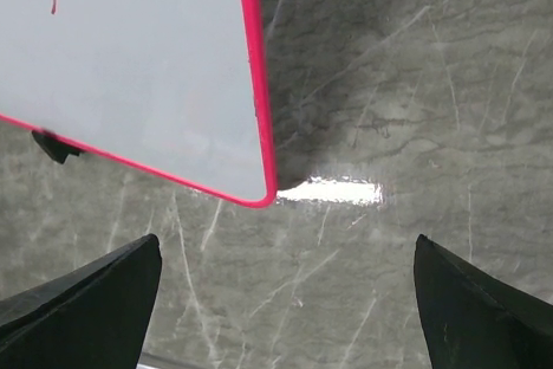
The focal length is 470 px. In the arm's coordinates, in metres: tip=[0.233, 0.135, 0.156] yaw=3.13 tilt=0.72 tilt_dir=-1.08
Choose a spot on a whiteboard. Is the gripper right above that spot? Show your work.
Whiteboard: at (101, 28)
Going straight down, the gripper lands at: (389, 164)
Offset right in the picture ~ -0.121 m
Offset up in the picture ~ 0.075 m
Picture right, in the arm's axes = (cos(yaw), sin(yaw)) = (cos(3.13), sin(3.13)) = (-1.000, 0.012)
Picture up, in the arm's axes = (-sin(yaw), cos(yaw)) = (-0.012, -1.000)
Move = offset right * picture right + offset up * picture up = -0.121 * (-1.000, 0.012) + 0.075 * (-0.012, -1.000) = (0.120, -0.076) m
New position = tip + move = (0.233, 0.135) + (0.120, -0.076) = (0.353, 0.059) m
Distance to move = sqrt(0.120**2 + (-0.076)**2) = 0.142 m
Lined up (within 0.02 m)? 0.142 >= 0.02, so no
